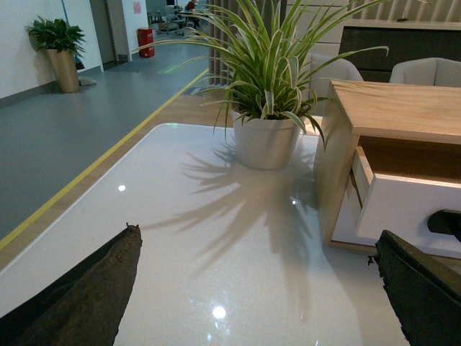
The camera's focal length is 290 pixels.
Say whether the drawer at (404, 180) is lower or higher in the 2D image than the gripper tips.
higher
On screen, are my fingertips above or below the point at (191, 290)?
above
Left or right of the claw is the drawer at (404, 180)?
right
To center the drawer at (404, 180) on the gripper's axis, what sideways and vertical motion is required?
16.0 cm right, 7.2 cm down
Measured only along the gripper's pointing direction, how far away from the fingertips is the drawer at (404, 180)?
16.0 cm
